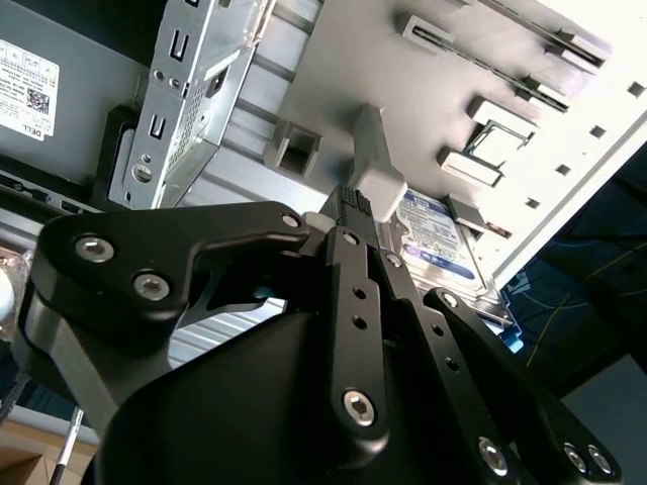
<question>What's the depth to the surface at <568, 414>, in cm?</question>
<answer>Roughly 9.0 centimeters from the viewpoint.</answer>
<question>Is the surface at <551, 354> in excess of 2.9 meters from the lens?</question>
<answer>no</answer>
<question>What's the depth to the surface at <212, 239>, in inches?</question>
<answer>The depth is 3.6 inches.</answer>
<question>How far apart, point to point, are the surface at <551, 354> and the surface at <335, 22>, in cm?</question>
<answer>Approximately 175.7 centimeters.</answer>
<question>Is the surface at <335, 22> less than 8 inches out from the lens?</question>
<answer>no</answer>
